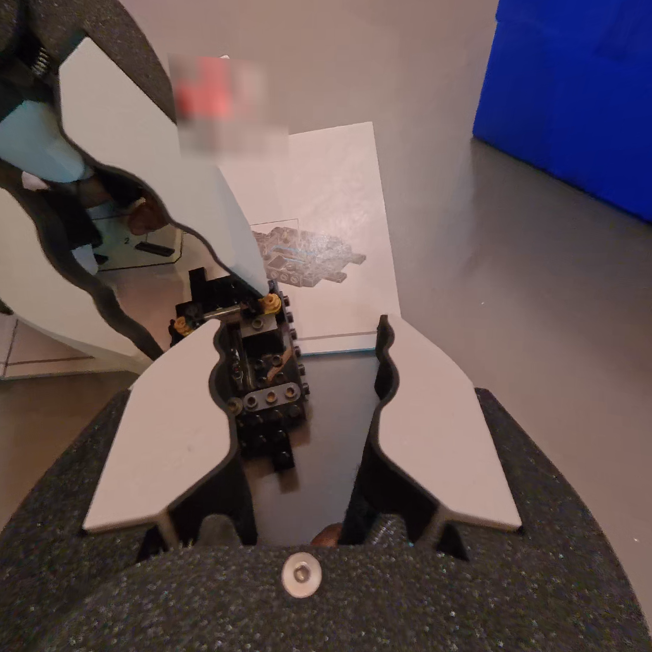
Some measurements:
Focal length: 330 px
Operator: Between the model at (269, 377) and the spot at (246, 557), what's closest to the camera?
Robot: The spot at (246, 557)
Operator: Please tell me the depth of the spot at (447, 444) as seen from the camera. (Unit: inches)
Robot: Around 2.9in
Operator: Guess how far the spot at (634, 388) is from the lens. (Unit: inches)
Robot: Around 5.3in
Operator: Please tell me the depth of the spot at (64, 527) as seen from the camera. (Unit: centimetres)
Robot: Around 5.5cm
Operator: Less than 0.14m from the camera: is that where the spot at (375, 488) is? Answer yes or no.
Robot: Yes
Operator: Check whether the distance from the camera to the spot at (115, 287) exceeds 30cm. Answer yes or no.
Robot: No
